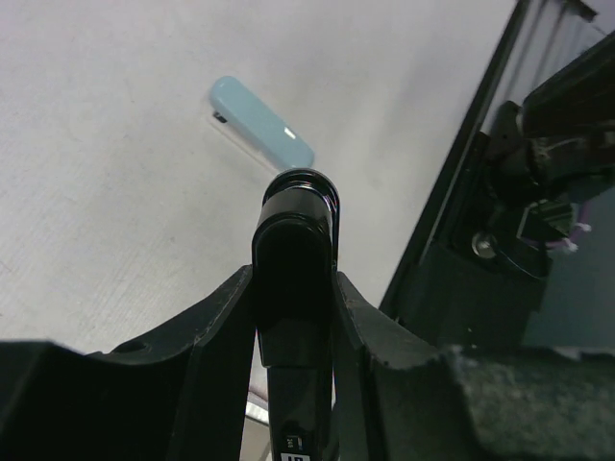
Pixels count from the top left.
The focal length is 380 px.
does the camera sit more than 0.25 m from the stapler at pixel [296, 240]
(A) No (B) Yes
A
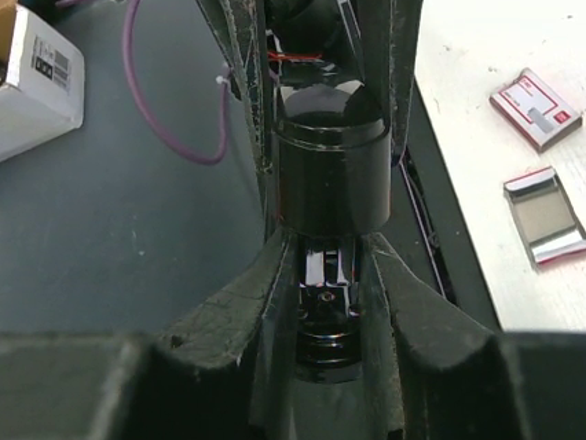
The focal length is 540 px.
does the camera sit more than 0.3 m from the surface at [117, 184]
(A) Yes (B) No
A
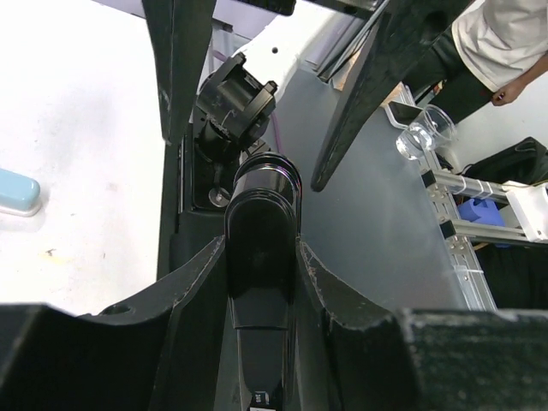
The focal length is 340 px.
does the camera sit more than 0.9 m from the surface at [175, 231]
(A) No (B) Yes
A
